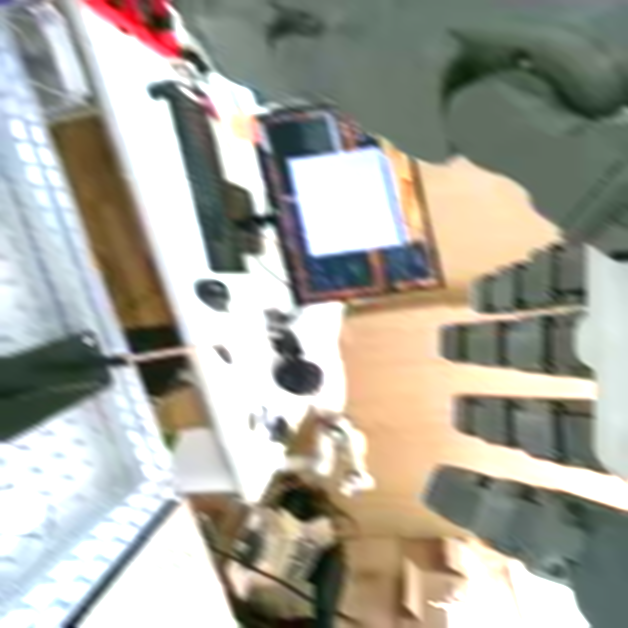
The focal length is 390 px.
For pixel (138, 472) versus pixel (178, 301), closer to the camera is pixel (138, 472).
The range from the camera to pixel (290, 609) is 211 centimeters.
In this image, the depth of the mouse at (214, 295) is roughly 82 centimeters.
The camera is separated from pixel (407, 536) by 310 centimeters.
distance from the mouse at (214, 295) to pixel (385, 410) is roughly 214 centimeters
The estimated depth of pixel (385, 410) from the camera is 276 centimeters.
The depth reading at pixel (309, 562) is 233 centimeters.
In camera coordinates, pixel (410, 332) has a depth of 256 centimeters.
